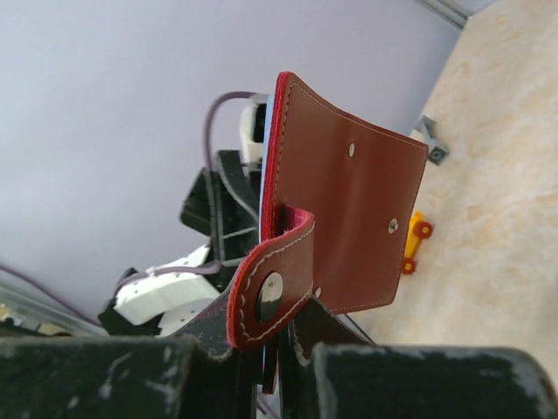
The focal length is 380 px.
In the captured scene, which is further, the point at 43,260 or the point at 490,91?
the point at 43,260

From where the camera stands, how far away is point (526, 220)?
0.436m

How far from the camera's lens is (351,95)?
87.6 centimetres

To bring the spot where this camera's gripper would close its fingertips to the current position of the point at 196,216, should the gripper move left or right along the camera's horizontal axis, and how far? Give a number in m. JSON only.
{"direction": "left", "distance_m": 0.087}

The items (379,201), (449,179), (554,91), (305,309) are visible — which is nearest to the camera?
(305,309)

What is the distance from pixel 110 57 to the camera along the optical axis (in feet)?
2.581

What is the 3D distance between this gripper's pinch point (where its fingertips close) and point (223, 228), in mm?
175

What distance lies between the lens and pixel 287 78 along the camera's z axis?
0.362 feet

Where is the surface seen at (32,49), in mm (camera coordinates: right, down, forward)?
(-500, -325, 762)

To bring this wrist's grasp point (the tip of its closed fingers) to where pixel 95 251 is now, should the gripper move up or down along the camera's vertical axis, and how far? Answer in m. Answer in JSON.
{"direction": "down", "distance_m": 0.070}

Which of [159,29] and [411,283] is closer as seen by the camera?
[411,283]

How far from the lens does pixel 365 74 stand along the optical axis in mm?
877

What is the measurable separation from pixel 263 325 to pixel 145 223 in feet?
2.612

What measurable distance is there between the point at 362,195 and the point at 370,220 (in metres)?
0.017

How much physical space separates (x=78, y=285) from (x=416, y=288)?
69.1 cm

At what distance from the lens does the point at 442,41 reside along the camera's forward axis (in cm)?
90.0

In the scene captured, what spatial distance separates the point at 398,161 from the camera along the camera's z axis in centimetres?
19.9

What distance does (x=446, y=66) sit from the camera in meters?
0.833

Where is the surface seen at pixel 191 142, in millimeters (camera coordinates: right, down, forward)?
(-191, -146, 827)

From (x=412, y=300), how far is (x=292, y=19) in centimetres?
64.8

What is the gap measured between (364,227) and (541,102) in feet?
1.554

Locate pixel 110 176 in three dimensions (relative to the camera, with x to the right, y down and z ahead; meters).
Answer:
(-0.361, -0.070, 0.807)

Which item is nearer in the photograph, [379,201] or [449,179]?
[379,201]

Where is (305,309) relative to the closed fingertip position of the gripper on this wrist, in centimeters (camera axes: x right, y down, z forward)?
(1.0, 0.3, -5.7)

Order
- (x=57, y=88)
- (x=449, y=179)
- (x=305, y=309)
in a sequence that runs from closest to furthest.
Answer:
(x=305, y=309), (x=449, y=179), (x=57, y=88)

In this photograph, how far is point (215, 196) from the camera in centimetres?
33.5

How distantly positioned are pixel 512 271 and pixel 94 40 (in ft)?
2.787
